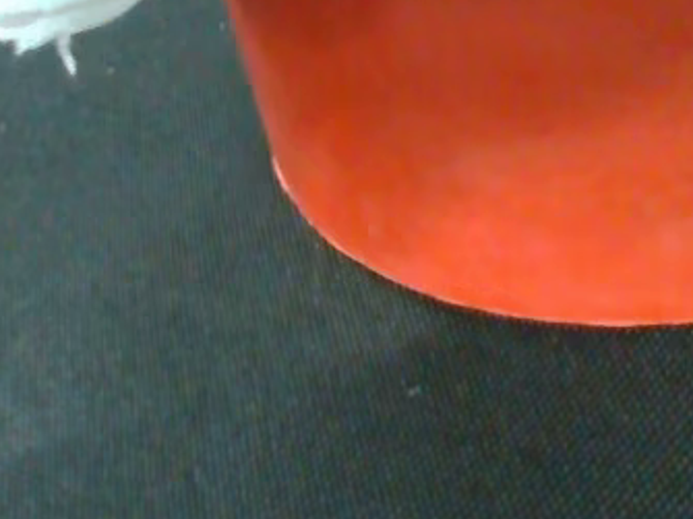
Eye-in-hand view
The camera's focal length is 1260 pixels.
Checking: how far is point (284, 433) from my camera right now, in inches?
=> 4.9
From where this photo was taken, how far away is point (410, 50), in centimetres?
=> 10.9
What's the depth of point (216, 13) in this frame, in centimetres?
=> 18.5
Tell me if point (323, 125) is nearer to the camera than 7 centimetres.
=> no
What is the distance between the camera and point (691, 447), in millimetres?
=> 115
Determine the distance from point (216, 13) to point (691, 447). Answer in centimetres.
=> 10.1
